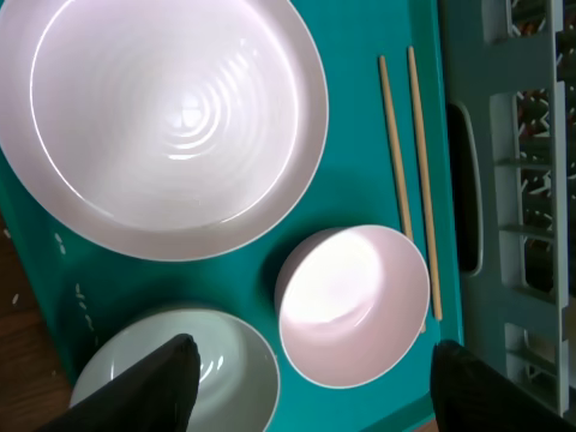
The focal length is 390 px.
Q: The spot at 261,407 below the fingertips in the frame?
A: Yes.
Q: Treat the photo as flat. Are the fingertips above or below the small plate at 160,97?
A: In the photo, the fingertips are below the small plate at 160,97.
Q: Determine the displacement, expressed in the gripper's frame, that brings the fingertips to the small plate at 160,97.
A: Shift 3.7 in to the left, 1.3 in up and 6.7 in forward.
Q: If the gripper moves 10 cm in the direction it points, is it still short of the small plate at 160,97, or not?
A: yes
